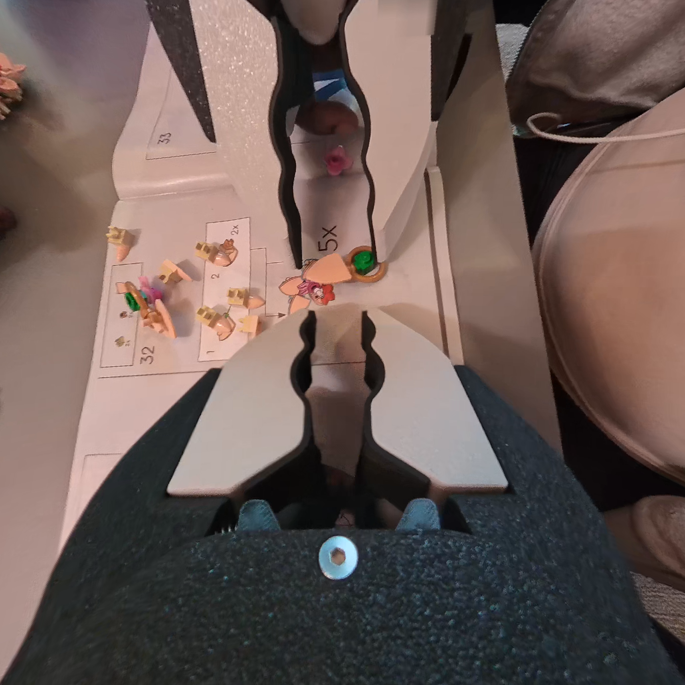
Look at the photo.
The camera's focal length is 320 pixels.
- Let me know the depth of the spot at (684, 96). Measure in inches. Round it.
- 7 inches
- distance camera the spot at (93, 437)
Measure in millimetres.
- 151 millimetres
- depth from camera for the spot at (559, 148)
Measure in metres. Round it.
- 0.27 metres
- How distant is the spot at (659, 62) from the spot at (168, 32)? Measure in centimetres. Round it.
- 30 centimetres
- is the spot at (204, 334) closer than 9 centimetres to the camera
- No
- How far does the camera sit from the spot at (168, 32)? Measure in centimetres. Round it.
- 10 centimetres
